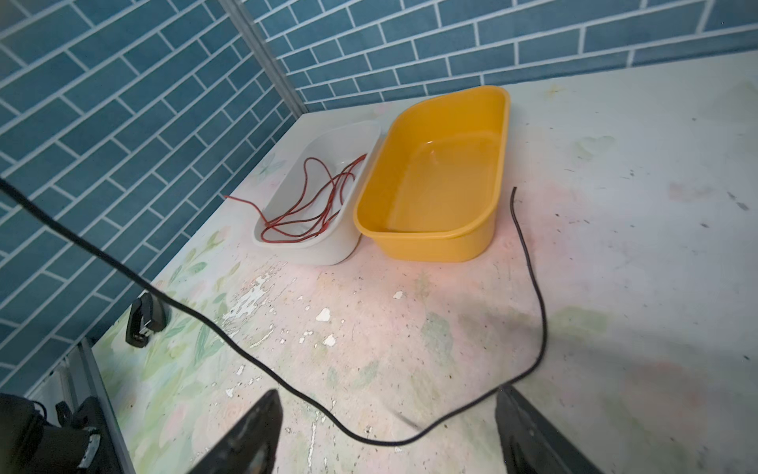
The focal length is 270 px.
> how far the yellow tub located at (424, 209) from gripper fingers
I need it in cm.
29.5 centimeters
